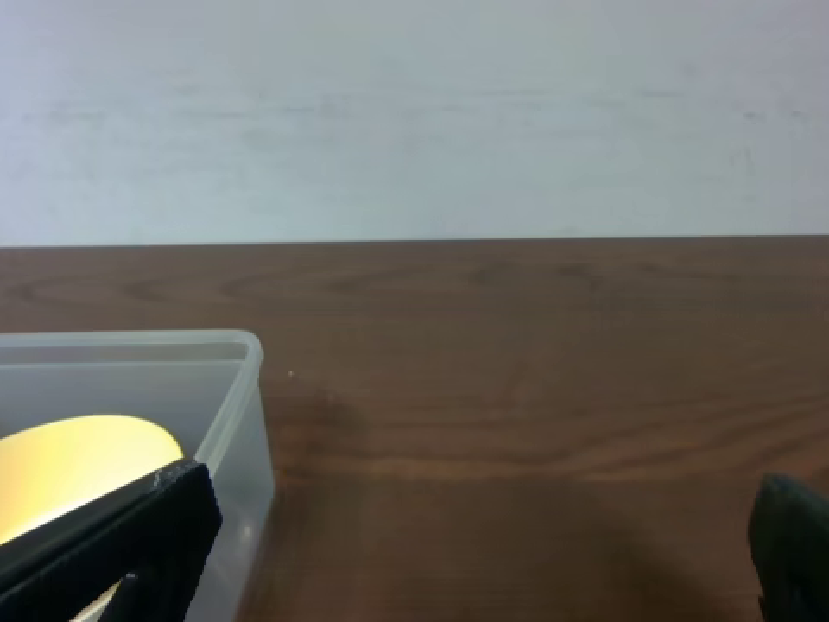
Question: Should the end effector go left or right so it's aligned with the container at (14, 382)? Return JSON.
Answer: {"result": "left"}

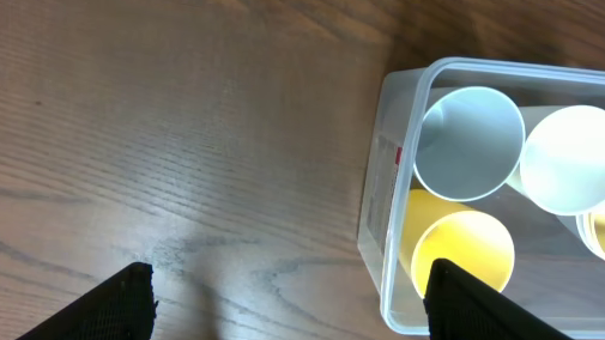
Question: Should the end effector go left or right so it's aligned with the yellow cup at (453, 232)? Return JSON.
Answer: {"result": "right"}

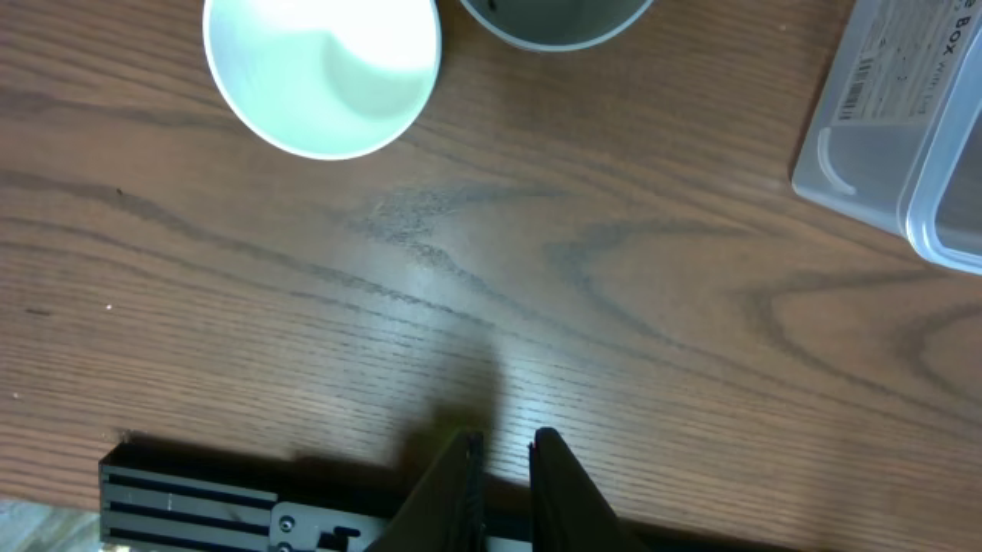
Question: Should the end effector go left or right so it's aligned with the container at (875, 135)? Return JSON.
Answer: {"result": "right"}

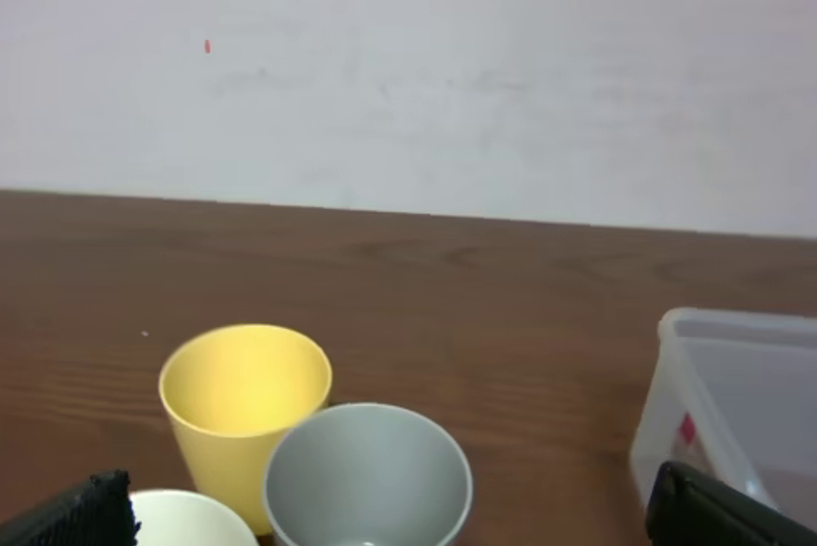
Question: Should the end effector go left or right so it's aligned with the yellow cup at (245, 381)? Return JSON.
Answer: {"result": "left"}

